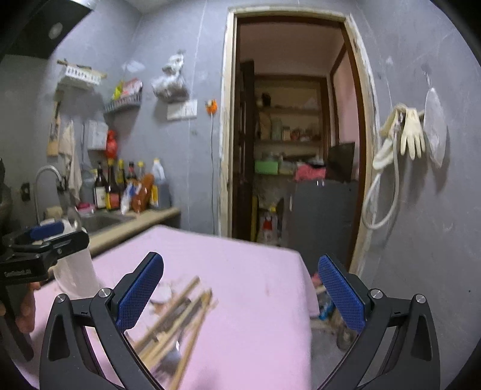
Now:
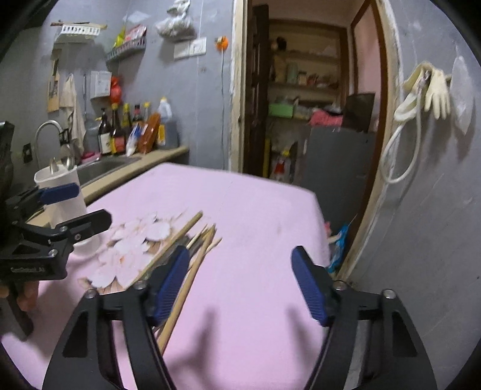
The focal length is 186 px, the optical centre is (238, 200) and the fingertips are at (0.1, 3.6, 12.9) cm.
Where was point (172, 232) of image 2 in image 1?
[173, 296]
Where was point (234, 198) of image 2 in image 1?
[226, 264]
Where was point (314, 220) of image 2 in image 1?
[300, 278]
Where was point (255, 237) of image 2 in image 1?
[248, 299]
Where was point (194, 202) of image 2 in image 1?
[191, 268]
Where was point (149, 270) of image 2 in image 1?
[156, 328]
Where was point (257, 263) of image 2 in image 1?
[251, 321]
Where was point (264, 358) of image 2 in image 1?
out of view
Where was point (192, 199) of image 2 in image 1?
[189, 265]
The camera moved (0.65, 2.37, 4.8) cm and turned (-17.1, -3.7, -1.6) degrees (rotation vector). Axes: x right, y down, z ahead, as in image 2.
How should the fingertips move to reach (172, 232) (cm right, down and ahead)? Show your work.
In image 1: (173, 296)
Lens distortion: too large to triangulate
Estimated depth ≈ 27.8 cm
Right of the camera ≈ -10.6 cm
Down from the camera ≈ 5.2 cm
From the fingertips = (right, down, depth) − fingertips = (-10.6, 5.2, 27.8) − (0.1, 3.6, 12.9) = (-10.7, 1.6, 14.9) cm
Between the fingers? no
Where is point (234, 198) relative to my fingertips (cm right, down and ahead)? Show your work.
In image 1: (226, 264)
Lens distortion: small
With the camera's turn undone = (226, 264) rotated by (17.1, 3.7, 1.6) degrees = (238, 206)
Disparity in y = 206 − 198 = 8 px, too small to triangulate
Estimated depth ≈ 38.0 cm
Right of the camera = (x − centre x) × depth ÷ focal length = (234 − 238) × 38.0 ÷ 186 = -0.8 cm
Down from the camera = (y − centre y) × depth ÷ focal length = (198 − 200) × 38.0 ÷ 186 = -0.4 cm
From the fingertips = (right, down, depth) − fingertips = (-0.8, -0.4, 38.0) − (0.1, 3.6, 12.9) = (-0.9, -4.0, 25.1) cm
Between the fingers? no
